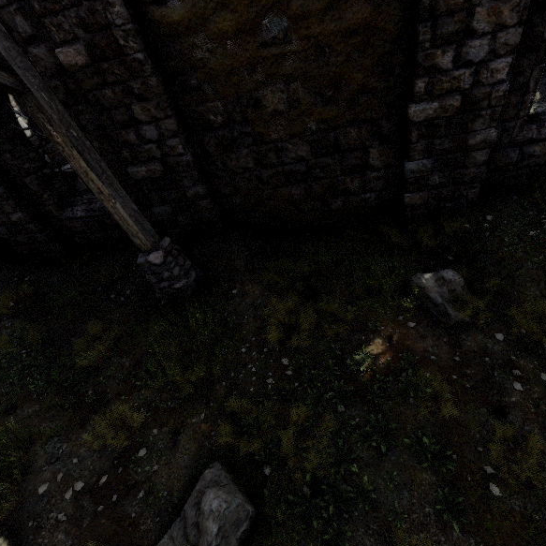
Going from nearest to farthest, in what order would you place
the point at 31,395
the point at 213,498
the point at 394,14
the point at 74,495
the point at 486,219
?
1. the point at 213,498
2. the point at 74,495
3. the point at 394,14
4. the point at 31,395
5. the point at 486,219

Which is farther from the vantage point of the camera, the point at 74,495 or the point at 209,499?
the point at 74,495

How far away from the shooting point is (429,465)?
3.72 meters

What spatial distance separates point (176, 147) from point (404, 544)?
6.68 m

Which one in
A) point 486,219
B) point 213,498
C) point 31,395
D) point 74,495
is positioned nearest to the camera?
point 213,498

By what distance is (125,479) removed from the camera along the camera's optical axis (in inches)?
163

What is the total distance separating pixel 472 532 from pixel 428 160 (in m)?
5.29

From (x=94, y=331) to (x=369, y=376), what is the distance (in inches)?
210

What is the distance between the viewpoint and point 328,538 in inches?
131

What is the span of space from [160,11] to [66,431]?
651cm

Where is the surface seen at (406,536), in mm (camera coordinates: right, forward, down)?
(1456, 3266, 2867)

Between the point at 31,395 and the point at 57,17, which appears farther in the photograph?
the point at 31,395

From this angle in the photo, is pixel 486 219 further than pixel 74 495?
Yes

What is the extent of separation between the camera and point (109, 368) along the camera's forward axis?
538 cm

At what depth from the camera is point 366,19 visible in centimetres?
431

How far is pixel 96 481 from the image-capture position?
13.4 ft

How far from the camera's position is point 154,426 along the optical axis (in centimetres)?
466

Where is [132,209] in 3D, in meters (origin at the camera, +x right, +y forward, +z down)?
(-2.33, 4.96, -1.06)

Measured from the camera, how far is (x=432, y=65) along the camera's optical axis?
437 cm

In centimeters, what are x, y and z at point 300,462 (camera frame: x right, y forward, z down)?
(35, 388, 245)

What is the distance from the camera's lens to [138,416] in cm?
473

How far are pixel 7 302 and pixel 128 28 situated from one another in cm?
630

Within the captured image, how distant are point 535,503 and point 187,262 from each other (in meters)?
6.05
